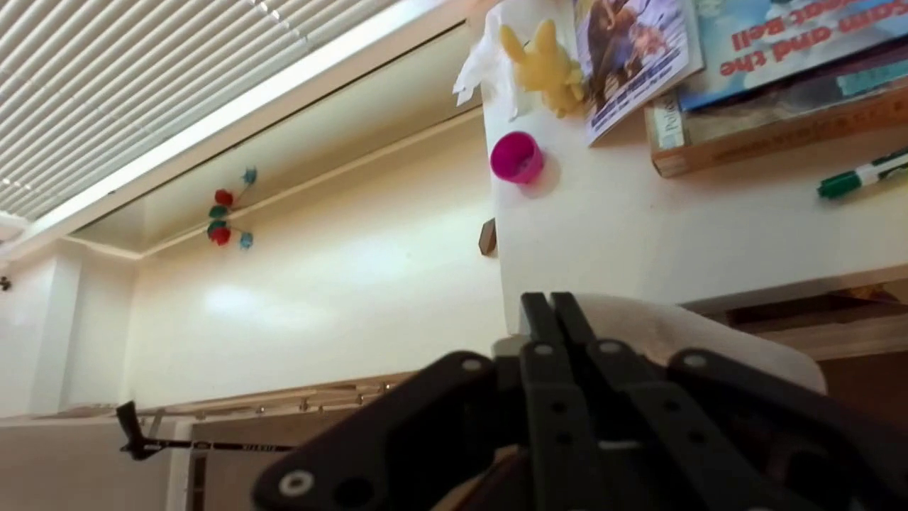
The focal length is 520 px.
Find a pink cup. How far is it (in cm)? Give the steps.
Location: (515, 160)
Edges: (500, 138), (532, 180)
Size in pixels = √((532 - 500)² + (180 - 138)²) = 53 px
True size ≈ 6.1 cm
Depth = focal length · true size / size in pixels = 520 · 6.1 / 53 = 59.8 cm
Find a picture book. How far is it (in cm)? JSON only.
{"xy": [638, 43], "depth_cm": 49.5}
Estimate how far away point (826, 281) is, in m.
0.43
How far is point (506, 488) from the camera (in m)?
0.09
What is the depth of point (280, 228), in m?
1.20
